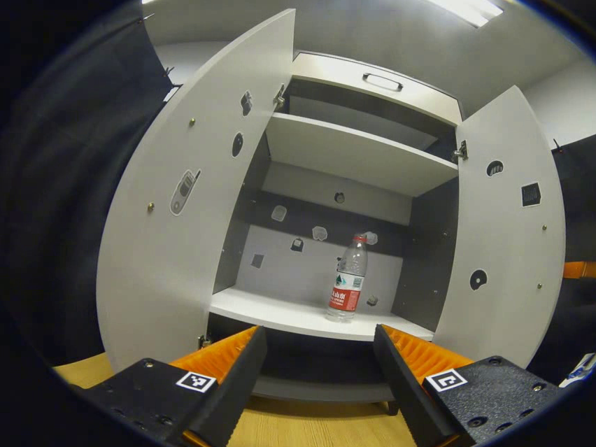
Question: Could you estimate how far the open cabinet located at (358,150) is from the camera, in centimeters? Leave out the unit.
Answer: 50.5

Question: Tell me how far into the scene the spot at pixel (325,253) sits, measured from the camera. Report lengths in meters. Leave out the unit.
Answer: 0.645

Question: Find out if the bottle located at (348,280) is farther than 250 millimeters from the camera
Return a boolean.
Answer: True

